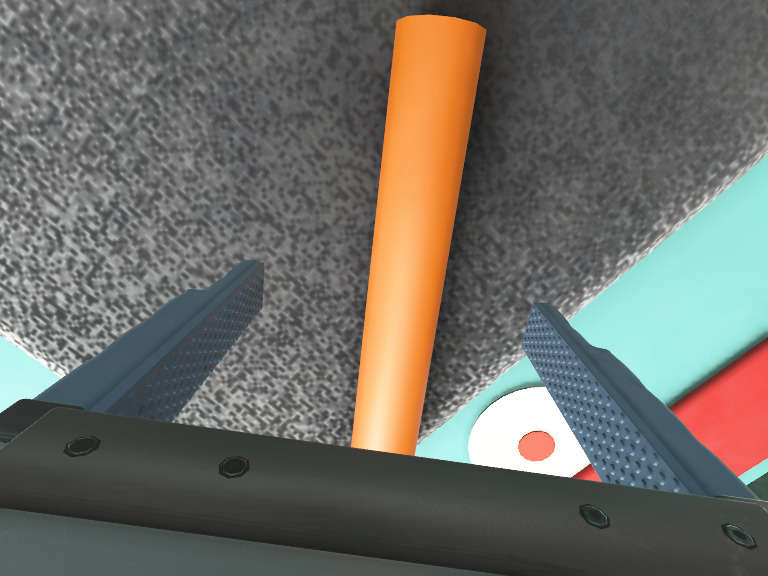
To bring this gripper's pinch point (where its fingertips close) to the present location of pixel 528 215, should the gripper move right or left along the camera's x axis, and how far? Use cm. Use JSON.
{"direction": "right", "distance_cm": 7.3}

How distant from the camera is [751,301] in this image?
309mm

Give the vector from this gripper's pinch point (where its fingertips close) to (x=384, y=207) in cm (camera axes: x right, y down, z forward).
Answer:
(-0.6, -4.6, -0.5)

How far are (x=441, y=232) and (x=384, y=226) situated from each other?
0.027 m

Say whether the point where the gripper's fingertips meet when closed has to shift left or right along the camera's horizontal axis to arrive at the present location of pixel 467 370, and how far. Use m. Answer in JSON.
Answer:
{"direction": "right", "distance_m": 0.046}

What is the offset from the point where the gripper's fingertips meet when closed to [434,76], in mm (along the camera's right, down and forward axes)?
(15, -96, -30)

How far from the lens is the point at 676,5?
0.657ft

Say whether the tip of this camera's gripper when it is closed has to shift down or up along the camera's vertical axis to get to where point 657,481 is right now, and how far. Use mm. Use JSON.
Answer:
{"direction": "down", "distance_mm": 39}

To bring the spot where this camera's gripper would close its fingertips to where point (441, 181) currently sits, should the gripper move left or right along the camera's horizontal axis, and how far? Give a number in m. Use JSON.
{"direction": "right", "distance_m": 0.020}

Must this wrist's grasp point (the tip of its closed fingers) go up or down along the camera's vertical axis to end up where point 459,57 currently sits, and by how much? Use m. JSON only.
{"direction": "up", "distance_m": 0.103}

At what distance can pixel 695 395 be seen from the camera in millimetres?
326

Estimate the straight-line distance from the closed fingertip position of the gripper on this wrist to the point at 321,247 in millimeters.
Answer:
63

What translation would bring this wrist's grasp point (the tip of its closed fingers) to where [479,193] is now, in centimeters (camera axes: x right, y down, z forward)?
(4.6, -5.9, 2.3)

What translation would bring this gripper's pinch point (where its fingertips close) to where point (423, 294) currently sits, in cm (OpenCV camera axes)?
(1.4, -0.5, 0.3)

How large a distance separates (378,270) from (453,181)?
0.055 metres

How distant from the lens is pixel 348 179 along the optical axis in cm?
23.1

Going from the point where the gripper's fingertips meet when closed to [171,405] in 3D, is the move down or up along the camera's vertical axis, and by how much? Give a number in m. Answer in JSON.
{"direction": "down", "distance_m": 0.026}

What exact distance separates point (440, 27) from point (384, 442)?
0.667 feet

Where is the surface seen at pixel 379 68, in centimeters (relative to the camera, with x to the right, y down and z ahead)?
(-0.2, -10.9, 21.3)

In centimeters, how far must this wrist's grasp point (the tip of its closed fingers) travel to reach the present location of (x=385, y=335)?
2.0
